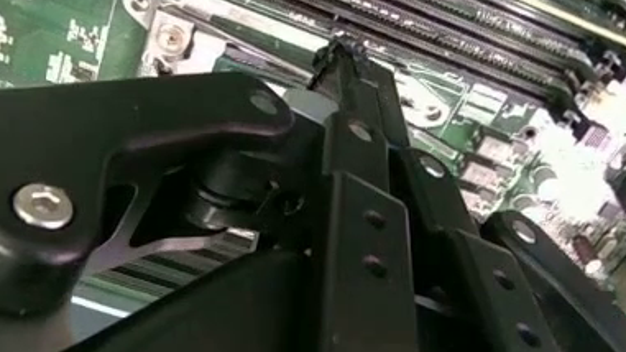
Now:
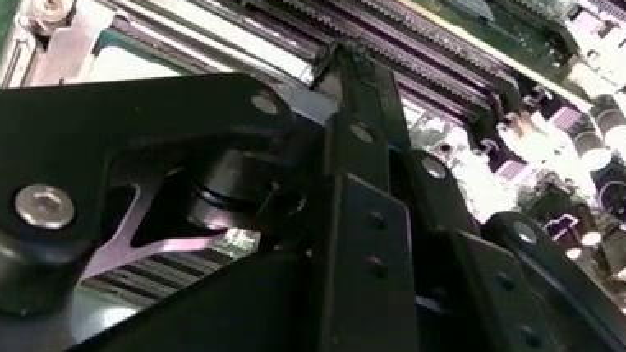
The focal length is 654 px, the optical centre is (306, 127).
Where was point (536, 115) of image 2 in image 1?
[610, 82]
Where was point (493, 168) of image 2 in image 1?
[578, 137]
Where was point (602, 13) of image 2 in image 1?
out of view
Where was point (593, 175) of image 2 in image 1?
out of view
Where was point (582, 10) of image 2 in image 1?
out of view
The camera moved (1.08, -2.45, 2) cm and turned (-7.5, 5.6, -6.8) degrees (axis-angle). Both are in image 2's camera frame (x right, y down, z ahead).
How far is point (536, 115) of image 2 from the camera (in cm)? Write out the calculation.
Match in image 1: (610, 82)
Lens distortion: small
Corrected for the turn = (610, 82) rotated by (7.5, -5.6, 6.8) degrees = (547, 30)
Parallax in y = 30 - 115 = -85 px
Pixels from centre = 30 - 127 = -97 px
Depth = (focal length * move down - pixels from centre * move ahead) / parallax = (654 * (-2.45) - (-97) * 2) / (-85) = (-1602.3 - (-194)) / (-85) = -1408.3 / (-85) = 16.6 cm
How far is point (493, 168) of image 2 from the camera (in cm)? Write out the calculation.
Match in image 1: (578, 137)
Lens distortion: small
Corrected for the turn = (578, 137) rotated by (7.5, -5.6, 6.8) degrees = (509, 80)
Parallax in y = 80 - 168 = -88 px
Pixels from centre = 80 - 127 = -47 px
Depth = (focal length * move down - pixels from centre * move ahead) / parallax = (654 * (-2.45) - (-47) * 2) / (-88) = (-1602.3 - (-94)) / (-88) = -1508.3 / (-88) = 17.1 cm
